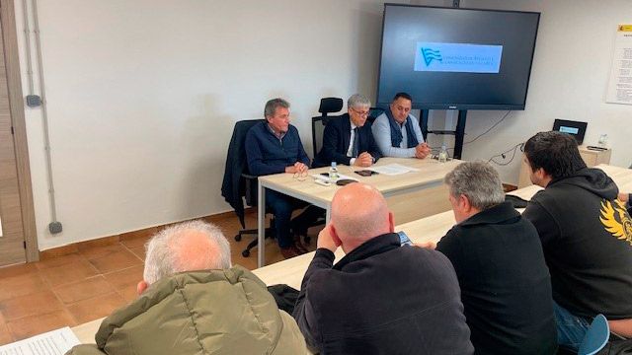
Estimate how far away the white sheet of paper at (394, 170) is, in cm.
368.9
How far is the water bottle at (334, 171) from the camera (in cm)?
341.9
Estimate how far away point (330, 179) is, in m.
3.365
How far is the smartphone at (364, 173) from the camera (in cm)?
354.3
